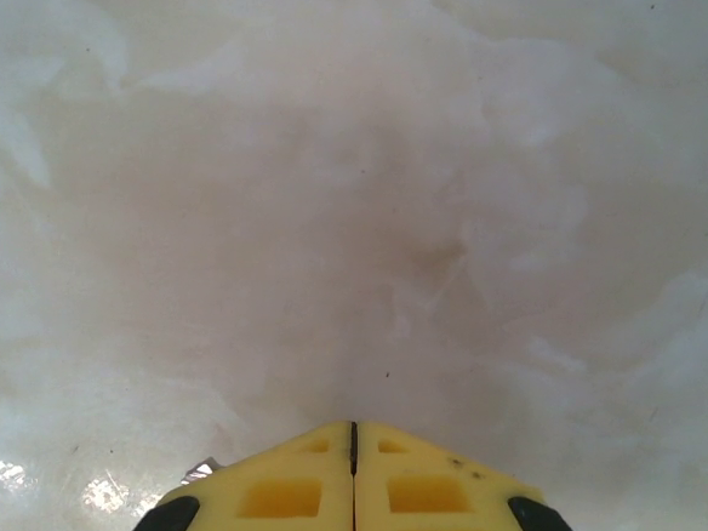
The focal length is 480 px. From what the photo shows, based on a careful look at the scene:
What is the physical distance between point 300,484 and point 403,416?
34 mm

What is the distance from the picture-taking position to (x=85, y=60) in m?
0.095

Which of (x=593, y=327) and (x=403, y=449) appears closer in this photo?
(x=403, y=449)

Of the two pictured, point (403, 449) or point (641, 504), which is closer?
point (403, 449)

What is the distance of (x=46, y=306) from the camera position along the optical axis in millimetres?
97

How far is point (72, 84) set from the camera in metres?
0.095

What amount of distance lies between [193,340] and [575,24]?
102 mm

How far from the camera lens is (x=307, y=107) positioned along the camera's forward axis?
96mm

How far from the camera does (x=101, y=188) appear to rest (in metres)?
0.096

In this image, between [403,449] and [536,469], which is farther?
[536,469]

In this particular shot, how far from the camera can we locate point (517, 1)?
96mm

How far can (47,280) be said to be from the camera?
9.7 cm

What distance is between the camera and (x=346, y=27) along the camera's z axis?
0.314 feet

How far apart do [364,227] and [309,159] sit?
0.018 meters

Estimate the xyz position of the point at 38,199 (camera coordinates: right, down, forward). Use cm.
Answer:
(-6.4, -1.3, 9.6)

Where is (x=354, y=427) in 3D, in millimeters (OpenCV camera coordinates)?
(0, 29, 87)

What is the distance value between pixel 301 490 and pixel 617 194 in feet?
0.275

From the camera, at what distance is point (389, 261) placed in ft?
0.322

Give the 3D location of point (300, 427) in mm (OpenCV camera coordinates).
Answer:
(-11, 34, 99)

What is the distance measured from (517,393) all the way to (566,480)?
2.2 cm

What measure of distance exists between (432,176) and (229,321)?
51mm
